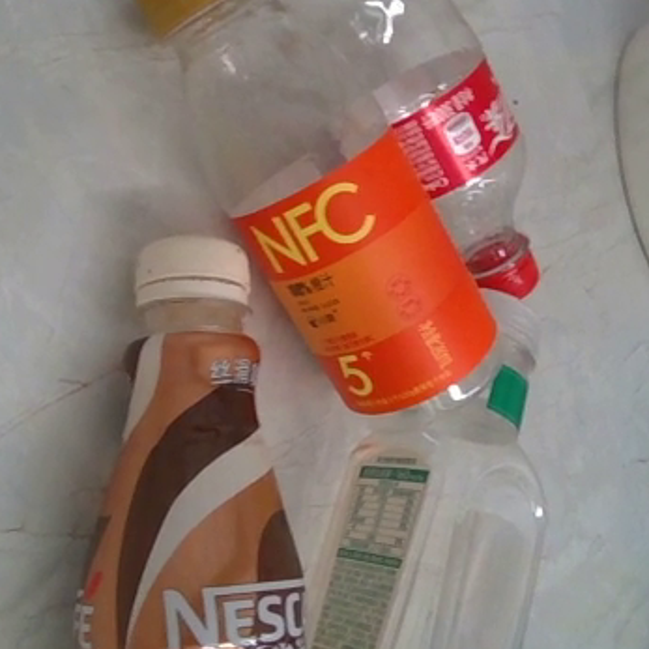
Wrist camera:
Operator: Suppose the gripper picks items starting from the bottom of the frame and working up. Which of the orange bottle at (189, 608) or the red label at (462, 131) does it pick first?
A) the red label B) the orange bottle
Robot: B)
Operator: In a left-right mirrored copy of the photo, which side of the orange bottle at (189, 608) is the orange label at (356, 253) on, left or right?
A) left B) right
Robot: A)
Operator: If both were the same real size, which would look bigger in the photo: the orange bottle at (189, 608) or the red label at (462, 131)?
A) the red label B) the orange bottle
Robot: B)
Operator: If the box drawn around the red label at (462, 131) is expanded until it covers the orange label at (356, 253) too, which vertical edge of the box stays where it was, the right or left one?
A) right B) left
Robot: A)
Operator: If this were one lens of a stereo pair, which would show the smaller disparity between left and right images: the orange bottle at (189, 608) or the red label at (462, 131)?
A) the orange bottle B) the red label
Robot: B)
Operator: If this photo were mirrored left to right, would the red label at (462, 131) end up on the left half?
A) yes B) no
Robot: A)
